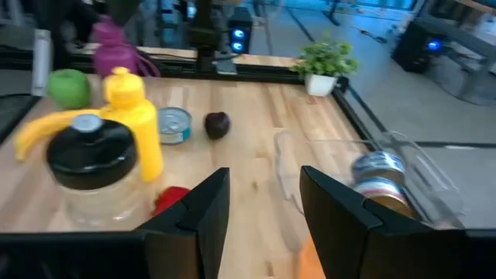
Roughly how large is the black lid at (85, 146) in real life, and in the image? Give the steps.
Actual span ≈ 6.0 cm
Opposite edges: (69, 127), (116, 181)
Span in the image = √((116 - 69)² + (181 - 127)²) = 72 px
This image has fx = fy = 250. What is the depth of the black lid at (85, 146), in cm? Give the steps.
Distance = focal length · actual span / span in the image = 250 · 6.0 / 72 = 20.8 cm
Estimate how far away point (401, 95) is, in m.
2.685
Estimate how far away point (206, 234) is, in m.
0.066
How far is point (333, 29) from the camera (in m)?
4.048
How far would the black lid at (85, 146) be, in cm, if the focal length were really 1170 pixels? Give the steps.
Distance = focal length · actual span / span in the image = 1170 · 6.0 / 72 = 97.5 cm
